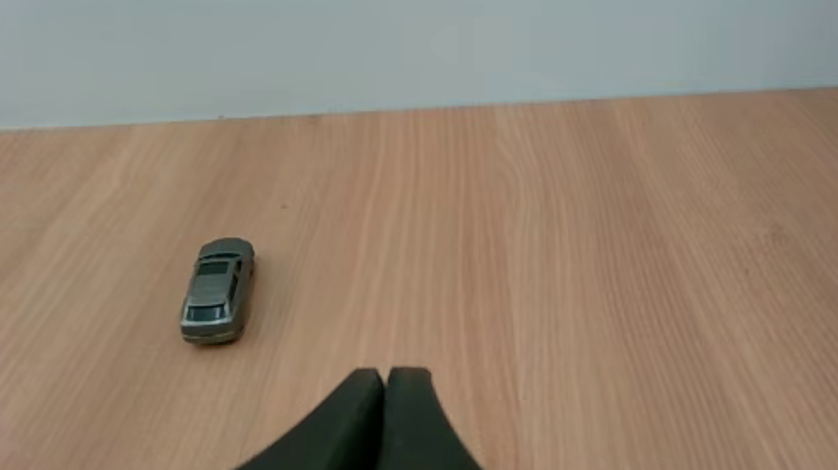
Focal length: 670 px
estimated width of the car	28 mm
